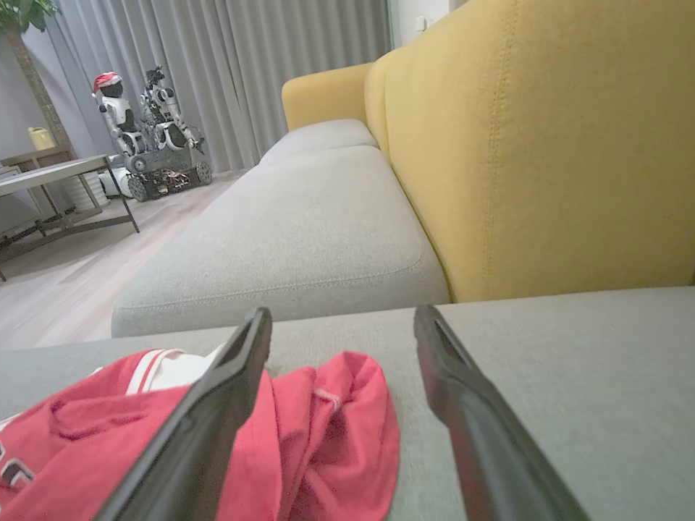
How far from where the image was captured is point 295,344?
33.4 cm

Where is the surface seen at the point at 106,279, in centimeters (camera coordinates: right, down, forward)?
(-108.1, 8.5, 155.3)

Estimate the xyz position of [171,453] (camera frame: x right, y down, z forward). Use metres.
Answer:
(-0.032, 0.034, 0.060)

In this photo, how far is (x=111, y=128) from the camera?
3.155 m

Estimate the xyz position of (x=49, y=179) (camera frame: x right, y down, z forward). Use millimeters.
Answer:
(-1471, -401, 1722)

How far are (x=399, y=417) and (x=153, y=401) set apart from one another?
158mm

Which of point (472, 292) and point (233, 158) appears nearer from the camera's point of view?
point (472, 292)

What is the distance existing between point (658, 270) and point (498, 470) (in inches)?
21.40

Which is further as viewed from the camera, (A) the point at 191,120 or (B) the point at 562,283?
(A) the point at 191,120

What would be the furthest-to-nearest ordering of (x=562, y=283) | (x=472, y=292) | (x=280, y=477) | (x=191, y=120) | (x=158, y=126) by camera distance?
(x=191, y=120)
(x=158, y=126)
(x=472, y=292)
(x=562, y=283)
(x=280, y=477)

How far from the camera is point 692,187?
407mm

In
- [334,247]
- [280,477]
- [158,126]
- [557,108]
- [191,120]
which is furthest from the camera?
[191,120]

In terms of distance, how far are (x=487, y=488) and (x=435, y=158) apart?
0.583 m

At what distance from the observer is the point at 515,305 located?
357mm

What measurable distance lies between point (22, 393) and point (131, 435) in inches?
9.95

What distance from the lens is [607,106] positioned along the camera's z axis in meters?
0.371

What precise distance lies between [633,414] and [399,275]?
0.345m

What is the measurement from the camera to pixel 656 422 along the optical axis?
205 mm

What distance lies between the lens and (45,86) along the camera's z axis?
9.556 ft

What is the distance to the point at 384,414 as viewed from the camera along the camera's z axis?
21.5cm

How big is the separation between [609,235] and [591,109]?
15.0 centimetres

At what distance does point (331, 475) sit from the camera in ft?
0.592

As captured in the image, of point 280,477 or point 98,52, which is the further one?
point 98,52
